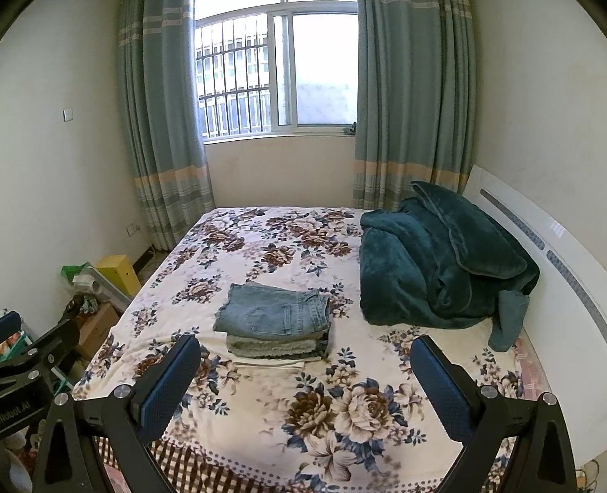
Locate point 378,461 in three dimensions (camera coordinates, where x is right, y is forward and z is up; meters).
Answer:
(0.208, 0.474, -0.580)

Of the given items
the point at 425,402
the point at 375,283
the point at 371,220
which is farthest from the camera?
the point at 371,220

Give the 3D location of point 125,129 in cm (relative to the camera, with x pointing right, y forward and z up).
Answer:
(-152.2, 159.7, 104.8)

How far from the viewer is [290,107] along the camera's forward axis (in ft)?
5.567

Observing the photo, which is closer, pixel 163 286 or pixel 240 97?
pixel 163 286

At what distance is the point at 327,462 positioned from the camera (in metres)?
0.488

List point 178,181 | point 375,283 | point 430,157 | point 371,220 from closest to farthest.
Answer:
point 375,283, point 371,220, point 430,157, point 178,181

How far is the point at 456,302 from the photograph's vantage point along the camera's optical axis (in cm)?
80.2

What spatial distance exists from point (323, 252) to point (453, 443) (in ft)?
3.465

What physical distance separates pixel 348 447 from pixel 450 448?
31.6cm

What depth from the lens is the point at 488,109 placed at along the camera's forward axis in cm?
122.2

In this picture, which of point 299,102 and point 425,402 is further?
point 299,102

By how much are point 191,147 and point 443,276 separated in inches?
74.84

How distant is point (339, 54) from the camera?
146.6cm

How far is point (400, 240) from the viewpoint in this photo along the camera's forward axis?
1.061 m

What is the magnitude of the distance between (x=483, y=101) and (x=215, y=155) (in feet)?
6.974

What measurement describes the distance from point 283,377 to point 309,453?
26.9 centimetres

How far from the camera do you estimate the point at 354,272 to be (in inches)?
45.87

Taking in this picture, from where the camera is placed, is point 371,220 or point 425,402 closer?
point 425,402

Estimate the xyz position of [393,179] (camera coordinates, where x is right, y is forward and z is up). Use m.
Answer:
(0.652, 1.722, 0.496)

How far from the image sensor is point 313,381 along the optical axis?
72.2cm

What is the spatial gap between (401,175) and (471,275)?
1.058m

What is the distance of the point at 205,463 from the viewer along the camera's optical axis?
1.506ft
